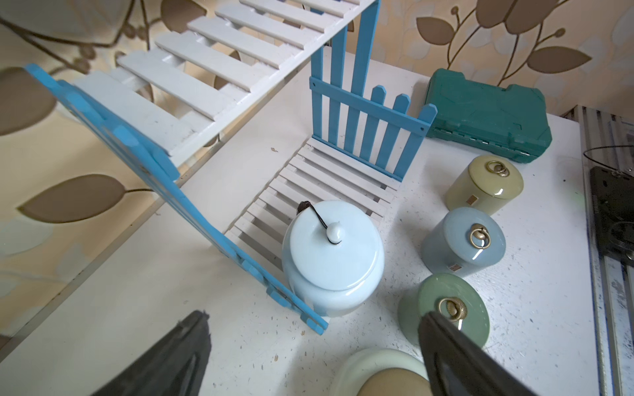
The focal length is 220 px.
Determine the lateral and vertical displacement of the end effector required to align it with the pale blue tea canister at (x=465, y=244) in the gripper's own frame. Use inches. The gripper should go 7.6 in to the right and 3.7 in down.
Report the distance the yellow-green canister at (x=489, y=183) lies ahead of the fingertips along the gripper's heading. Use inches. Estimated 9.7 in.
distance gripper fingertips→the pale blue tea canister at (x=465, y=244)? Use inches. 10.7 in away.
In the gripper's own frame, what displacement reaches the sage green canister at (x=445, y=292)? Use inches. Measured from the fingertips in the tool frame, the sage green canister at (x=445, y=292) lies 5.9 in to the right, 4.7 in down and 4.7 in forward.
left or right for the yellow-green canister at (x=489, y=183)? Should be right.
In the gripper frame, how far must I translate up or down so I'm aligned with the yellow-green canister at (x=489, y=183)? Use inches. The up/down move of the end effector in its own frame that lines it up with the yellow-green canister at (x=489, y=183) is 1.9 in down.
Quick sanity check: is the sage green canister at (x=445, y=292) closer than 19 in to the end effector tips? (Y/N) Y
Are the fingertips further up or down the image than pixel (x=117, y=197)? In the image, the fingertips appear further down.
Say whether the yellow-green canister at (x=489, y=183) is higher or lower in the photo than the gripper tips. In the photo, the yellow-green canister at (x=489, y=183) appears higher than the gripper tips.
